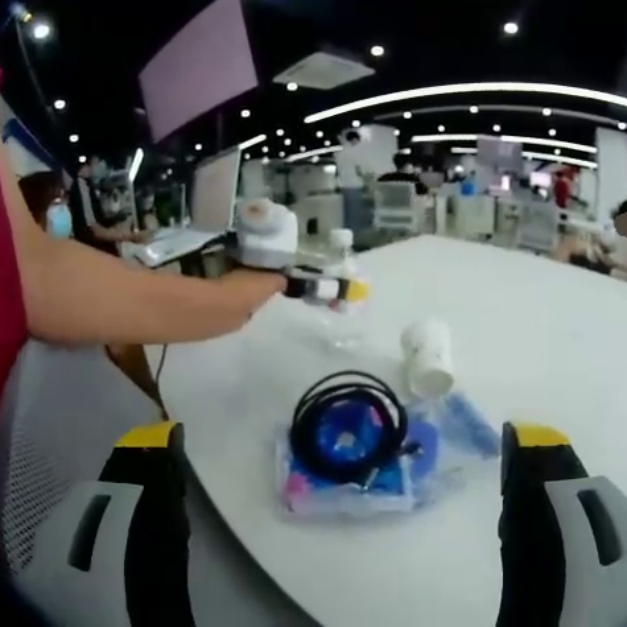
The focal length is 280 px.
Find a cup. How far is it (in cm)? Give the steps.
Pixel: (427, 342)
Opposite edges: (404, 361), (452, 357)
Apparent span = √((452 − 404)² + (361 − 357)²) = 48 px
Physical span ≈ 5.8 cm
Depth = focal length × physical span / apparent span = 280 × 5.8 / 48 = 33.8 cm
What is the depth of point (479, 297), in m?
0.579
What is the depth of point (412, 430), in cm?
26.2
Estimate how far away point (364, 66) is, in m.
2.407
